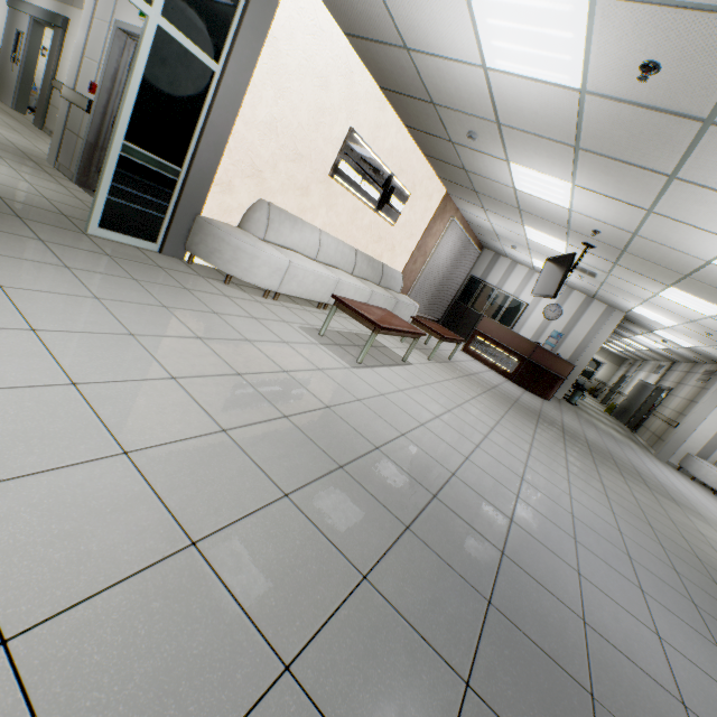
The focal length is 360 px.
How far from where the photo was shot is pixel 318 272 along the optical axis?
5.21 meters

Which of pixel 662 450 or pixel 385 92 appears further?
pixel 662 450

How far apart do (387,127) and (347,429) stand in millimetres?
5510

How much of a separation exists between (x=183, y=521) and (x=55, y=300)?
180 cm

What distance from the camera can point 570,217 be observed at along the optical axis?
621cm

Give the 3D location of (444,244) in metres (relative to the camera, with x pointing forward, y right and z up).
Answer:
(10.01, 2.39, 3.17)

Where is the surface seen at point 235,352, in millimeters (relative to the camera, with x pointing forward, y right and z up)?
(2844, -973, 49)

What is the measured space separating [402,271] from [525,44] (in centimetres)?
621

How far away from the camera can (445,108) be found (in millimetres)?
4863

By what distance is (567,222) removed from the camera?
21.3 feet

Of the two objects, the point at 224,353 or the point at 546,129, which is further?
the point at 546,129

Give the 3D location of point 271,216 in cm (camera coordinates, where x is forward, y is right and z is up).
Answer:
(487, -118, 193)

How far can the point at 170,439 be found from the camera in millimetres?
1664

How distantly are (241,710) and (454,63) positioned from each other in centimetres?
517

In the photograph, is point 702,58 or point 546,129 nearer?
point 702,58

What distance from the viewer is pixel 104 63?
4.78 metres

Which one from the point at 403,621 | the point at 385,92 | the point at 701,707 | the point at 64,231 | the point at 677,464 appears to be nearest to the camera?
the point at 403,621

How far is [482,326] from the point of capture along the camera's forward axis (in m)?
10.0

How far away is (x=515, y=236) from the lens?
934 centimetres

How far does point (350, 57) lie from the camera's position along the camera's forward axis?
471 centimetres

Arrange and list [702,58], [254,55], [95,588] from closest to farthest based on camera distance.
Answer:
[95,588], [702,58], [254,55]

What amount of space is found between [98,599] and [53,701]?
226 millimetres

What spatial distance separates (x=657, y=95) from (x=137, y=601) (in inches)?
177
